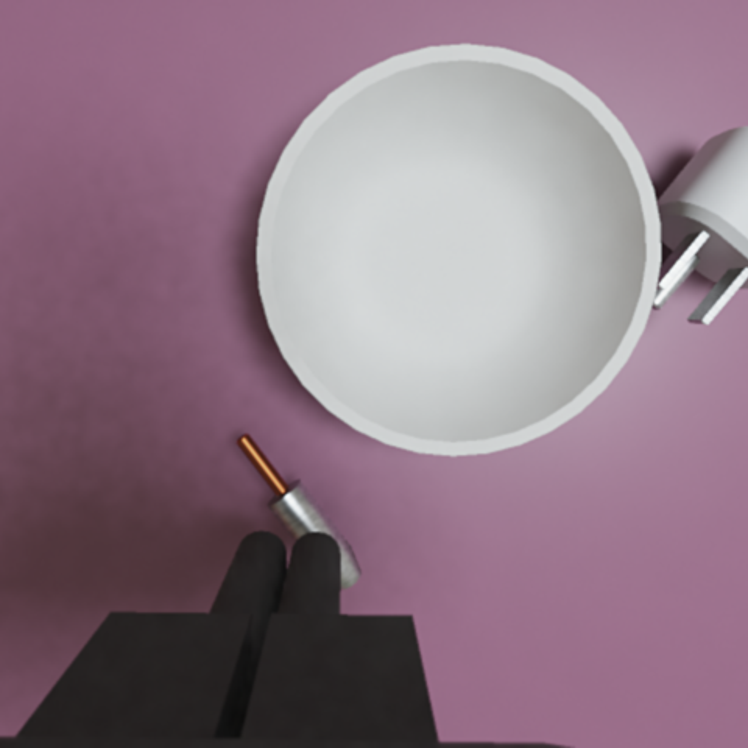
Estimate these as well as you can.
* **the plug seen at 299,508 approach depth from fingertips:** 15 millimetres
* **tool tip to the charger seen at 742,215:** 123 millimetres
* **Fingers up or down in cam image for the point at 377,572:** Down
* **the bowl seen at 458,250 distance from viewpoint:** 150 millimetres
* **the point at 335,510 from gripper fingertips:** 28 millimetres
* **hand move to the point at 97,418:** Left 52 millimetres, then up 29 millimetres, then forward 25 millimetres
